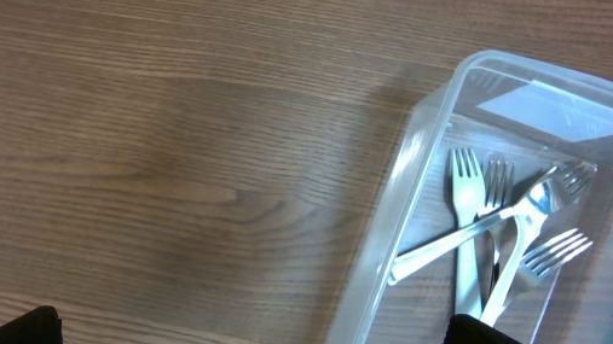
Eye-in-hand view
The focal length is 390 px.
[request] How far is the metal fork at (542, 261) displaced sideways from the gripper fingers, in centimetres?
[reply] right: 23.8
[request] how far ahead of the gripper tips is the metal fork at (542, 261) along its axis
(Unit: centimetres)
[reply] 19.4
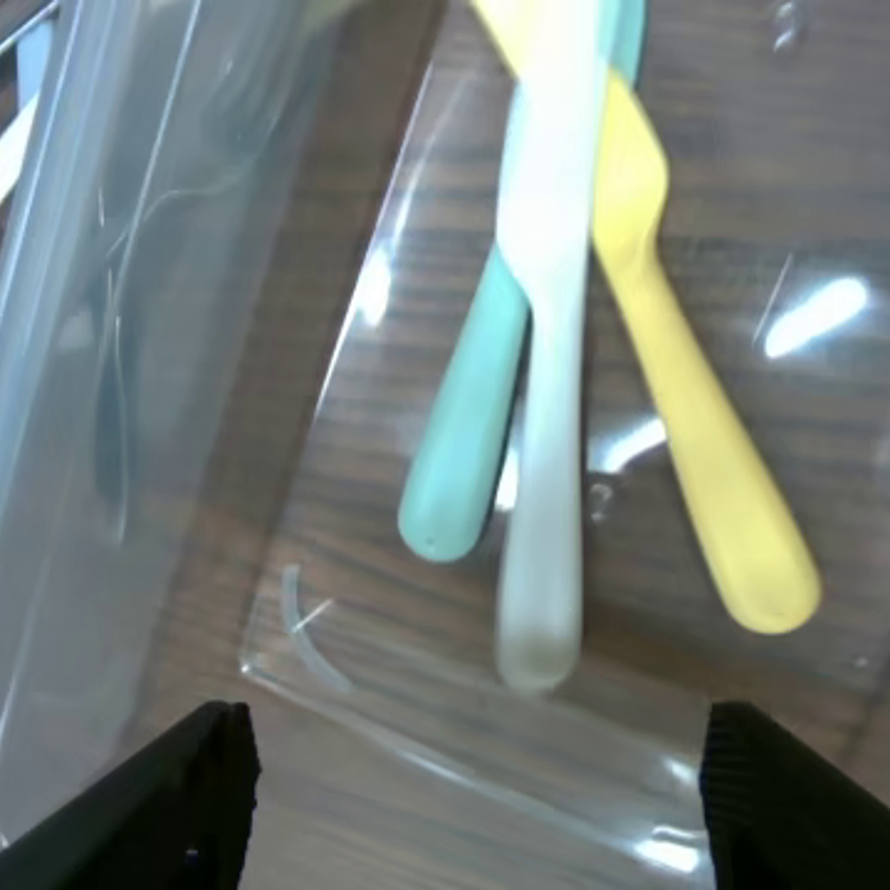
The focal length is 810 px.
[request] How far is the yellow plastic utensil at (752, 542) displaced sideways from the gripper fingers, in centimetres?
[reply] right: 6.5
[request] how far ahead of the gripper tips is the white plastic utensil at (550, 171) along its axis
(Unit: centimetres)
[reply] 12.1
